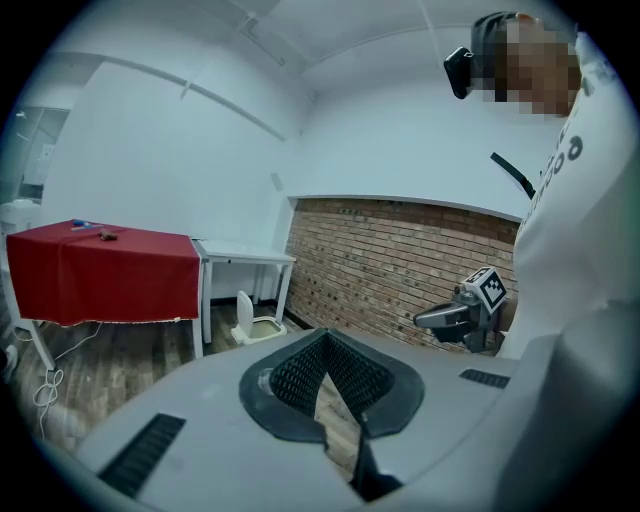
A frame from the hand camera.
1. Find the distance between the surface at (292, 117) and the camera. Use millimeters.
1548 mm from the camera.
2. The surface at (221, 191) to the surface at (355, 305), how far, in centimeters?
roughly 166.9 cm
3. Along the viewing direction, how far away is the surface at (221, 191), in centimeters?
126.8 cm, roughly.
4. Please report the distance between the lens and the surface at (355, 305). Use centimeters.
Approximately 126.4 cm.
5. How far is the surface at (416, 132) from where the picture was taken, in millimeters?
The depth is 907 mm.
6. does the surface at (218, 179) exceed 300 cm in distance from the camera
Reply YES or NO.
NO
